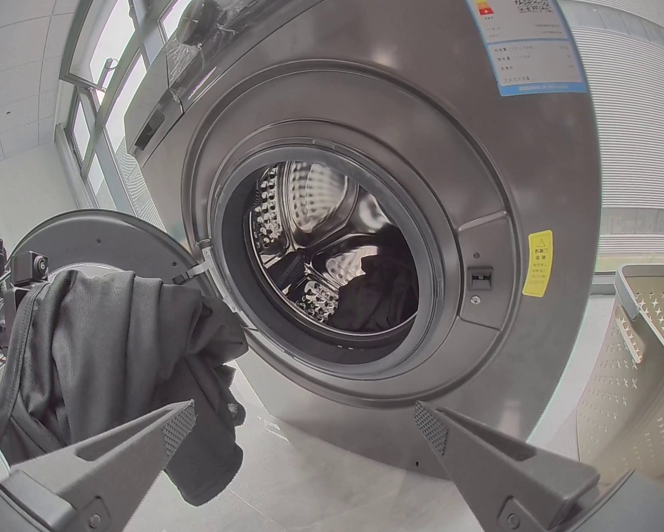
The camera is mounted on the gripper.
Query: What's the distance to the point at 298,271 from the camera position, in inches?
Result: 24.2 in
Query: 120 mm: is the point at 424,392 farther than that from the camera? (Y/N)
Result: Y
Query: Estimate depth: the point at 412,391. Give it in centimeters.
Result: 28.7 cm
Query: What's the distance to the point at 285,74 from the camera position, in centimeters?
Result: 17.6 cm
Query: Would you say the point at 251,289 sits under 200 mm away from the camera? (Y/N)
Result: N
